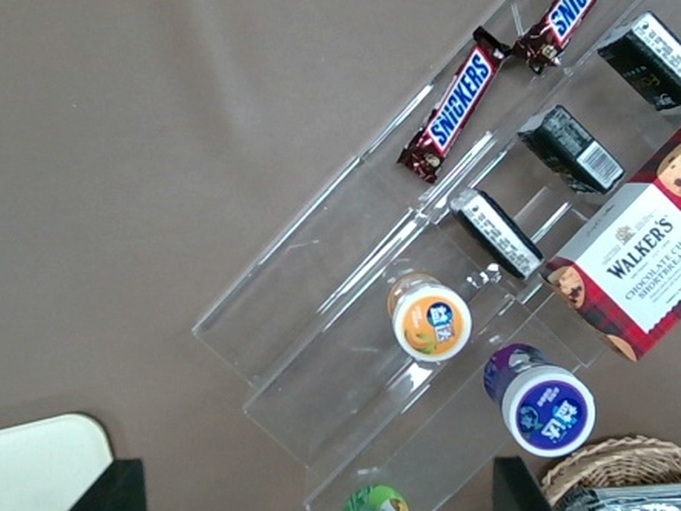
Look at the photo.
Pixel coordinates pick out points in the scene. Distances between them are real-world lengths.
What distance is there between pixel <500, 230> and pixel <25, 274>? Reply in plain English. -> Measured in 3D, the distance from pixel <500, 230> to pixel <25, 274> is 0.436 m.
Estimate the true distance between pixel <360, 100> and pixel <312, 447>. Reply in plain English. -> The distance separating pixel <360, 100> and pixel <312, 447> is roughly 0.333 m.
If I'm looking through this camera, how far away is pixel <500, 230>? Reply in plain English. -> The distance from the camera to pixel <500, 230> is 0.425 m.
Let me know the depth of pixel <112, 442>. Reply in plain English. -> From the lens, pixel <112, 442> is about 0.600 m away.
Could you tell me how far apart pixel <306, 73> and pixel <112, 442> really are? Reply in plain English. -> The distance separating pixel <306, 73> and pixel <112, 442> is roughly 0.398 m.
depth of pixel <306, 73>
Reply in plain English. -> The scene depth at pixel <306, 73> is 0.566 m.
